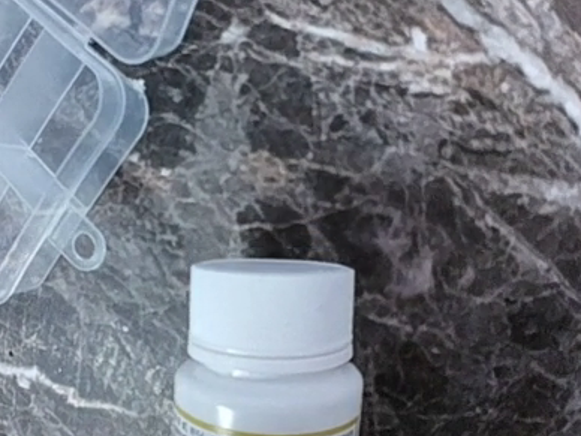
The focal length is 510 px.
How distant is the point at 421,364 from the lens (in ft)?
0.329

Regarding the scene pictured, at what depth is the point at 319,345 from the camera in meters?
0.076

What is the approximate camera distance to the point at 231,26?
107mm

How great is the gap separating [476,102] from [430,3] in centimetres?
2.3

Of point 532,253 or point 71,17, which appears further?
point 71,17

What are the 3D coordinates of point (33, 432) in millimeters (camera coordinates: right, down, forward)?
(-71, 61, 123)

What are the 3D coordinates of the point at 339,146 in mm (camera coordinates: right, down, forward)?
(10, -14, 102)

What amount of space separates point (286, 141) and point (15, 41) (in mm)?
82

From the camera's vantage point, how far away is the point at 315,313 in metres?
0.076

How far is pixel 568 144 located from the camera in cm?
9.2

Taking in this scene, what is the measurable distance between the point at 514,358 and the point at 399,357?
0.024 metres

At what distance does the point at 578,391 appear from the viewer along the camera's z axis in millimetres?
93

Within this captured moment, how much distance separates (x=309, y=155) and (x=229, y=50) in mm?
29

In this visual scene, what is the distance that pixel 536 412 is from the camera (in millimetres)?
95

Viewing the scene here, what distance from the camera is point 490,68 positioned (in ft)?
0.312

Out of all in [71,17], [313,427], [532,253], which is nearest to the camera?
[313,427]

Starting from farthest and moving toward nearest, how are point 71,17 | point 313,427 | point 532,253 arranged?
1. point 71,17
2. point 532,253
3. point 313,427

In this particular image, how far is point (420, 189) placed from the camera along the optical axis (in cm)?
9.9

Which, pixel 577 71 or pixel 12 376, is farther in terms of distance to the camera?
pixel 12 376

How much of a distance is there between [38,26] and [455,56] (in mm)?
104

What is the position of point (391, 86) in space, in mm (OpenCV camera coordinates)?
(21, -26, 100)
